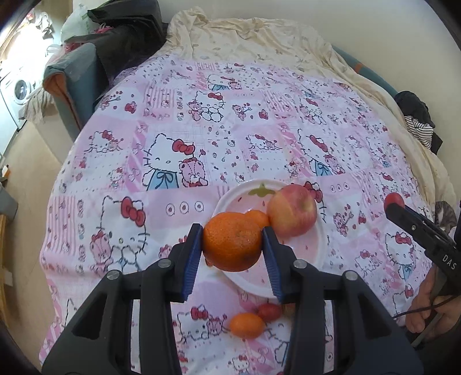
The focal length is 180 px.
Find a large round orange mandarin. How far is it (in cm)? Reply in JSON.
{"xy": [232, 242], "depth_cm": 10.2}
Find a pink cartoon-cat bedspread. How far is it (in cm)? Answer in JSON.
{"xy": [173, 121], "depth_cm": 35.2}
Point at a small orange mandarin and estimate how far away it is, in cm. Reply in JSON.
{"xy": [259, 217], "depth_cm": 25.2}
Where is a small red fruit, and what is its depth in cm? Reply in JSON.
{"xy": [270, 311], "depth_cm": 19.4}
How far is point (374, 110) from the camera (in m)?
0.610
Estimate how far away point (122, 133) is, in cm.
28.5
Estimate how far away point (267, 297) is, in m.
0.203
